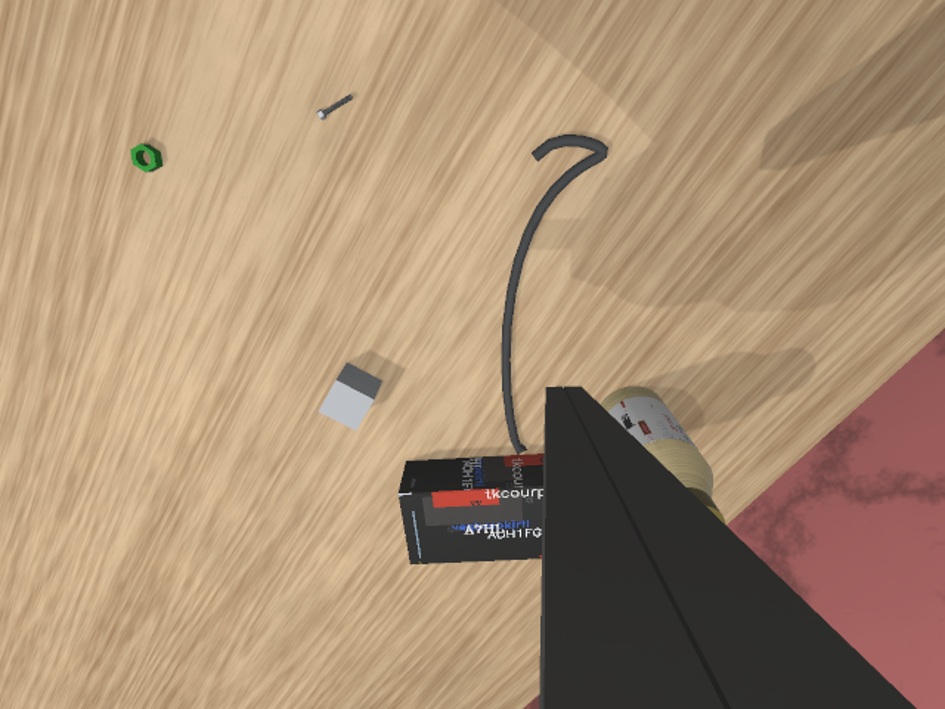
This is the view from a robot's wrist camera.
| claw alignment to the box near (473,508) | left by 2.7 centimetres / down by 14.5 centimetres |
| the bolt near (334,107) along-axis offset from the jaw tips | 15.2 centimetres |
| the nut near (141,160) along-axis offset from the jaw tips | 15.5 centimetres |
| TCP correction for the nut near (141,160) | left by 21.3 centimetres / up by 7.0 centimetres |
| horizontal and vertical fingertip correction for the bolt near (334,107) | left by 10.1 centimetres / up by 9.6 centimetres |
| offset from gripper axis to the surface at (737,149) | right by 11.9 centimetres / up by 7.5 centimetres |
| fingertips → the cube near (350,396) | 17.8 centimetres |
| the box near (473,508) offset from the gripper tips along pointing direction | 11.6 centimetres |
